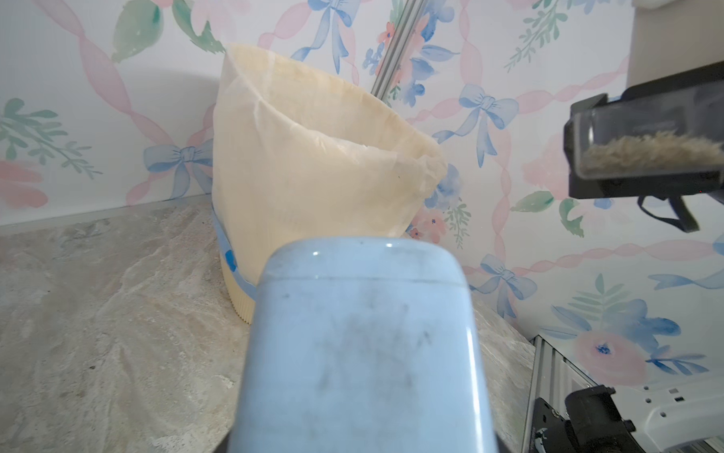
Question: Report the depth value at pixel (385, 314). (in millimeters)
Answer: 60

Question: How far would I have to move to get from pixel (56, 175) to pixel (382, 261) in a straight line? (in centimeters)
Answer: 54.9

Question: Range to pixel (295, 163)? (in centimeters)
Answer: 23.4

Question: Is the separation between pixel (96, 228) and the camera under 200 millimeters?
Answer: No

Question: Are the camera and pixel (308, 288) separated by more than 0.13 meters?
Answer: No

